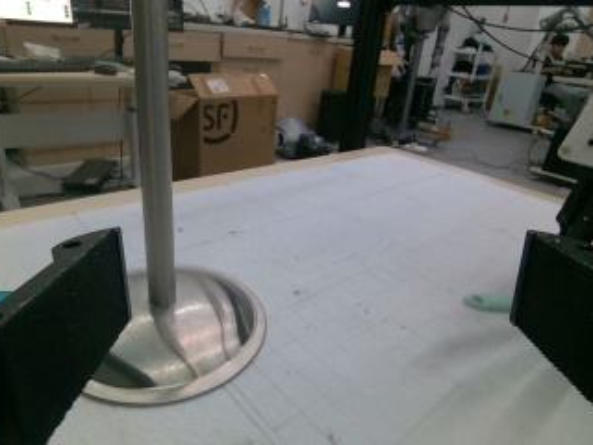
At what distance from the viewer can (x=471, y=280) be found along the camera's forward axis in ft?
1.295

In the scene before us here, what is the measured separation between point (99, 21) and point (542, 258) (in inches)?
85.11

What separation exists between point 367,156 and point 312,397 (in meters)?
0.606

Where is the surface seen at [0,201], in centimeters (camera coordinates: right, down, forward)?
(-128.0, -9.2, 167.7)

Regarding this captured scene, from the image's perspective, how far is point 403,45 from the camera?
12.353ft

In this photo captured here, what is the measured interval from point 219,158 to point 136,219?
172.6 centimetres

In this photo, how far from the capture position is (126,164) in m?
2.432

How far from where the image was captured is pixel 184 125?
202.0 centimetres

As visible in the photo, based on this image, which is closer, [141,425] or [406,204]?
[141,425]

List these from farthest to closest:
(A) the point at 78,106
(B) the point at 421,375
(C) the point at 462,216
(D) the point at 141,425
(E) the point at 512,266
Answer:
(A) the point at 78,106 → (C) the point at 462,216 → (E) the point at 512,266 → (B) the point at 421,375 → (D) the point at 141,425

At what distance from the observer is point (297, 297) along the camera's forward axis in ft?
1.108

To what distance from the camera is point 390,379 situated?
10.47 inches

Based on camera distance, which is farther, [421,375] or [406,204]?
[406,204]

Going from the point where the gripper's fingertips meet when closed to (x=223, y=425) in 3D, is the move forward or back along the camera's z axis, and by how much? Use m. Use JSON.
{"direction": "forward", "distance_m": 0.107}

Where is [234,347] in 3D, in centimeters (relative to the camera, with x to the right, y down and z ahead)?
(-4.3, 8.6, 27.4)

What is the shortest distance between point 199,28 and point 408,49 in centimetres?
199.6

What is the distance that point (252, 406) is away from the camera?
0.234 metres

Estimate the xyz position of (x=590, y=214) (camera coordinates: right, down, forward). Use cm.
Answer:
(21.9, -0.6, 30.7)

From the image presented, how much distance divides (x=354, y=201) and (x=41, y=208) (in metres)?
0.387

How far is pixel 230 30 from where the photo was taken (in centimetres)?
288.1

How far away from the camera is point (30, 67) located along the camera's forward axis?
144.7cm

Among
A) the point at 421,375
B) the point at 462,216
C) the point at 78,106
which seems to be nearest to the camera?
the point at 421,375

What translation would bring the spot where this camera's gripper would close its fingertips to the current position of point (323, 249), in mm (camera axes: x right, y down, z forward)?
(23, 21, 309)

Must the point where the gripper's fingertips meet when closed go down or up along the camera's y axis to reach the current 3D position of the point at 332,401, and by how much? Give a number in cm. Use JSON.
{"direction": "down", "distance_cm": 10.1}

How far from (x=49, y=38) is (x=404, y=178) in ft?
6.868

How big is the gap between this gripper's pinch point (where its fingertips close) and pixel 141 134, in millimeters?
165
